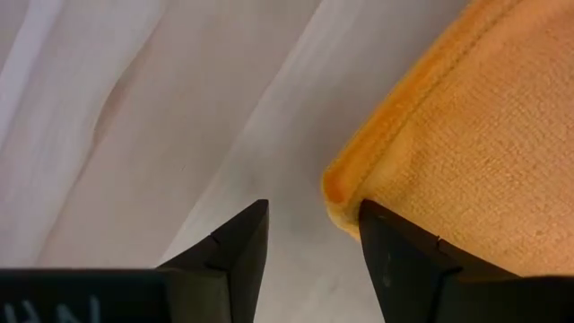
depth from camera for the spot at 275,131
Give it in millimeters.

112 mm.

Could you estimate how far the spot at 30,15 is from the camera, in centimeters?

11.1 cm.

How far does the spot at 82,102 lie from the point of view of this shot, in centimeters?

11.6 cm.

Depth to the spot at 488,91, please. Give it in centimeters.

9.9 cm.

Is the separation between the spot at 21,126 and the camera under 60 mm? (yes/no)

No.

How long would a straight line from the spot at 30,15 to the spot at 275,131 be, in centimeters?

10.5 cm.

